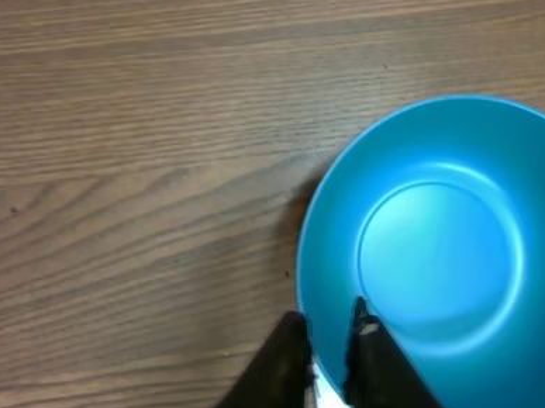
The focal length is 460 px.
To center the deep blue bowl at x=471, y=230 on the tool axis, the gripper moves 0.083 metres right and 0.082 metres down.
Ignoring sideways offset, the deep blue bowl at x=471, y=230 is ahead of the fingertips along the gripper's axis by 0.166 metres.
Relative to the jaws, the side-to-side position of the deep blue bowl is 0.083 metres right.
